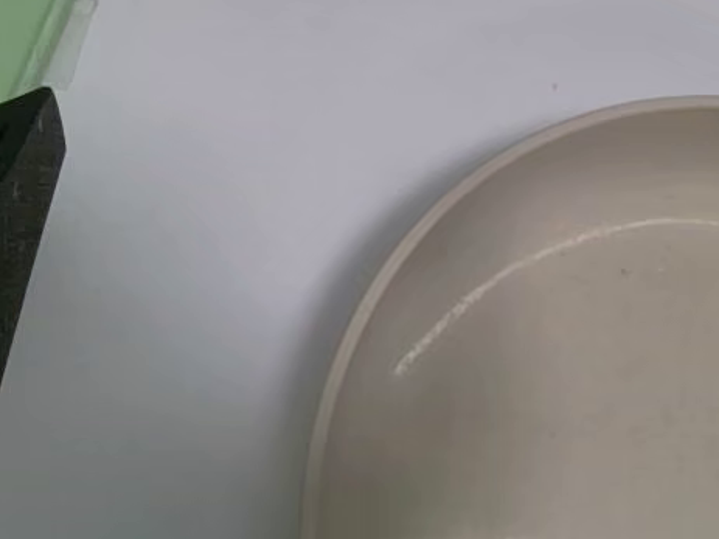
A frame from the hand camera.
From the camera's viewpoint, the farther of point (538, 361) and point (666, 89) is point (666, 89).
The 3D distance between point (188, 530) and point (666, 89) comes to 17.7 cm.
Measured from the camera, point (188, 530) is 21.8 cm away.
